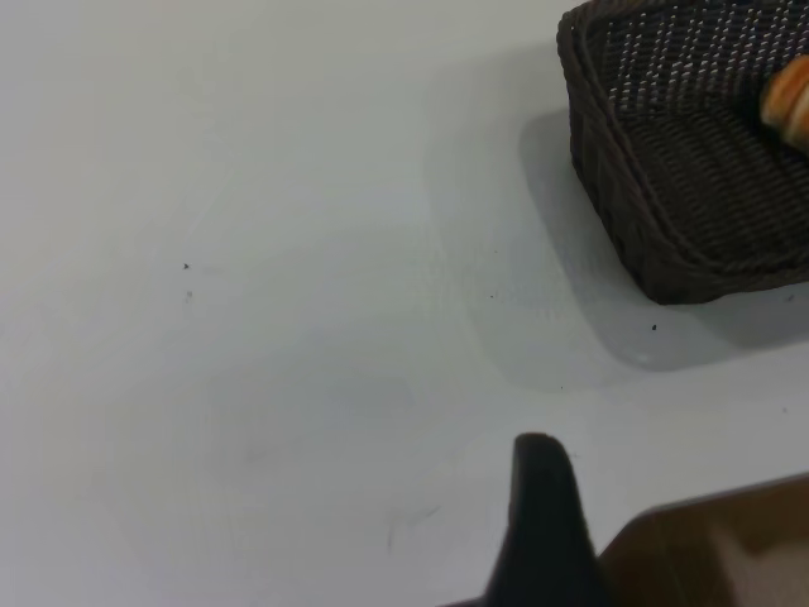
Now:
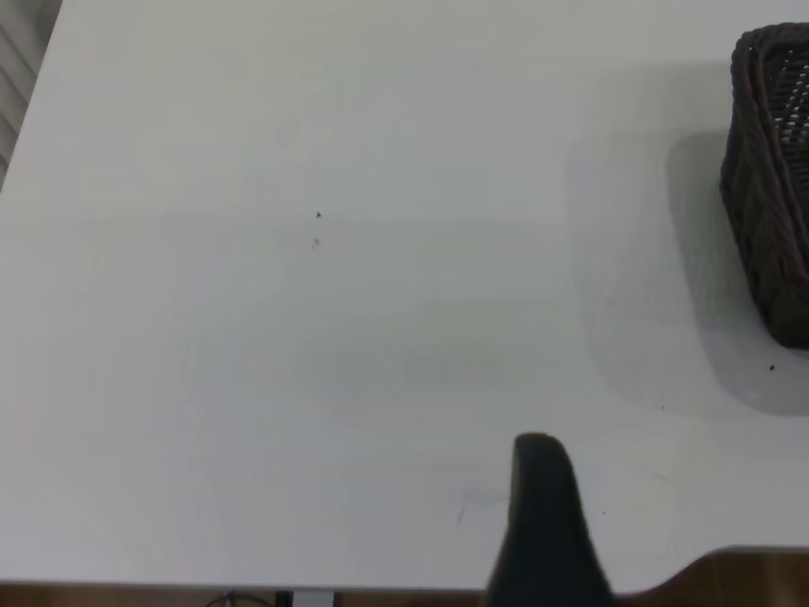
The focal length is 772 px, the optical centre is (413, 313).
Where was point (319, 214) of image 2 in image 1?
[185, 264]
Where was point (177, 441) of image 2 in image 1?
[79, 535]
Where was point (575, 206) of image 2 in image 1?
[441, 208]
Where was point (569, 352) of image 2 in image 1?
[463, 352]
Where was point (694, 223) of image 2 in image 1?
[555, 203]
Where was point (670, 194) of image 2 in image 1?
[528, 179]
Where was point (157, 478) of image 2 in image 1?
[65, 578]
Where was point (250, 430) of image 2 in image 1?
[156, 505]
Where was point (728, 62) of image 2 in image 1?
[553, 44]
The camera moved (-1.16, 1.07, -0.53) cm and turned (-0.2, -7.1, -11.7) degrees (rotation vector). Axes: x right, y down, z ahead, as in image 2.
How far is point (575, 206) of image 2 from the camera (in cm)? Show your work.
In image 1: (441, 208)
Lens distortion: small
Corrected for the turn = (441, 208) rotated by (0.2, 7.1, 11.7) degrees = (559, 222)
Parallax in x = 559 - 575 = -16 px
Pixels from centre = 559 - 413 = 146 px
Depth = (focal length * move right - pixels from centre * move ahead) / parallax = (772 * (-1.16) - 146 * (-0.53)) / (-16) = (-895.52 - (-77.38)) / (-16) = -818.14 / (-16) = 51.1 cm
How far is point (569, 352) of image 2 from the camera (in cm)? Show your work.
In image 1: (463, 352)
Lens distortion: small
Corrected for the turn = (463, 352) rotated by (0.2, 7.1, 11.7) degrees = (551, 369)
Parallax in x = 551 - 569 = -18 px
Pixels from centre = 551 - 413 = 138 px
Depth = (focal length * move right - pixels from centre * move ahead) / parallax = (772 * (-1.16) - 138 * (-0.53)) / (-18) = (-895.52 - (-73.14)) / (-18) = -822.38 / (-18) = 45.7 cm
